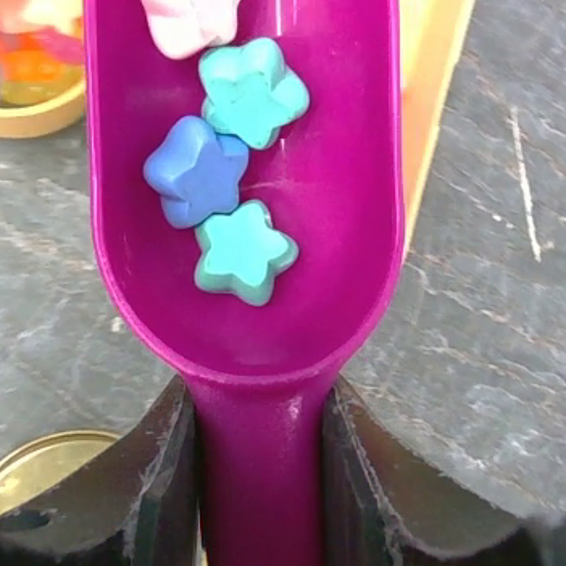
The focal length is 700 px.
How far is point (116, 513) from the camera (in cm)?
7.6
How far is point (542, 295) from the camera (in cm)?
31.3
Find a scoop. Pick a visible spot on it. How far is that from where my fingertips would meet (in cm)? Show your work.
Where the fingertips would meet: at (263, 387), depth ~ 15.0 cm
Scoop: at (257, 358), depth ~ 13.0 cm
Forward = object depth - fingertip depth = 13.0 - 15.0 = -2.0 cm
Right of the fingertips ~ -0.1 cm
Down from the fingertips ~ -0.7 cm
Straight-line distance = sqrt(forward**2 + right**2 + down**2) = sqrt((-2.0)**2 + (-0.1)**2 + (-0.7)**2) = 2.1 cm
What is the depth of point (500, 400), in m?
0.31
